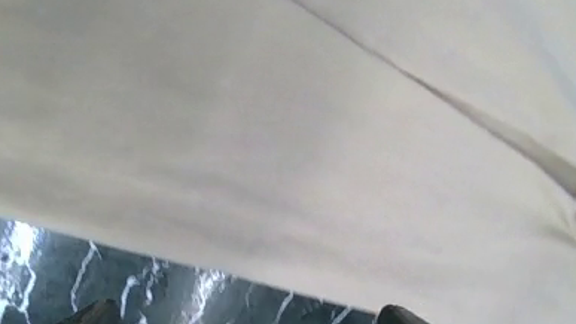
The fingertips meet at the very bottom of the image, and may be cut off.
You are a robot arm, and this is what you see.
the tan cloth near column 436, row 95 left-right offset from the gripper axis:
Right by 8 cm
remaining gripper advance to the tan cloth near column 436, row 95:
13 cm
